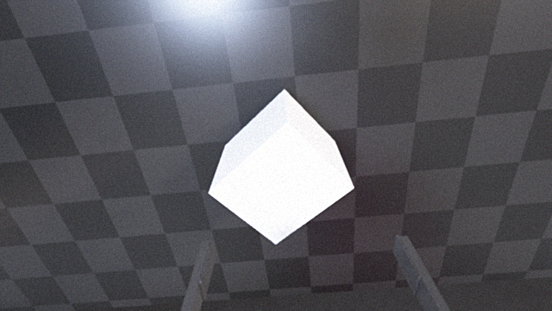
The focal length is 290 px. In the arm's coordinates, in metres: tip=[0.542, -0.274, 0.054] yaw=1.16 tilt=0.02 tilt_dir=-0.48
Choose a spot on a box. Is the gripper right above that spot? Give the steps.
Box: pixel (280, 170)
Spot straight below the gripper: (297, 189)
Error right in the picture ≈ -0.010 m
Error up in the picture ≈ 0.014 m
Picture right, in the arm's axes = (cos(yaw), sin(yaw)) = (cos(1.16), sin(1.16)) = (0.399, 0.917)
Picture up, in the arm's axes = (-sin(yaw), cos(yaw)) = (-0.917, 0.399)
Move = error right * picture right + error up * picture up = -0.010 * (0.399, 0.917) + 0.014 * (-0.917, 0.399) = (-0.017, -0.004) m
Goal = tip + move = (0.542, -0.274) + (-0.017, -0.004) = (0.525, -0.278) m
Length of the move = sqrt((-0.017)^2 + (-0.004)^2) = 0.017 m
Lined up (within 0.02 m)? 0.017 < 0.02, so yes
